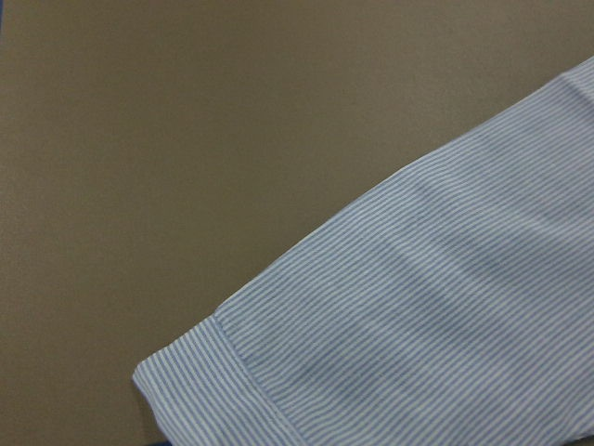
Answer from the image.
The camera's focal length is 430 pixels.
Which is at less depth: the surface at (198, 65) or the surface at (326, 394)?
Looks like the surface at (326, 394).

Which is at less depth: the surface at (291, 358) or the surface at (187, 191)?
Looks like the surface at (291, 358).

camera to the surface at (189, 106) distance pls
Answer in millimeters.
Somewhere near 243 mm.

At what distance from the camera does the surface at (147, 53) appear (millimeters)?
It's about 258 mm away.

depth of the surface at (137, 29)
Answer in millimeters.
Maybe 265 mm.

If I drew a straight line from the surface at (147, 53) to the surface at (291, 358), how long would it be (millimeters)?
About 196 mm apart.

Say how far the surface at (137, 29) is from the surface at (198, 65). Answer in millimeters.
About 48 mm apart.

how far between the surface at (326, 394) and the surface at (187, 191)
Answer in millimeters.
Roughly 119 mm.

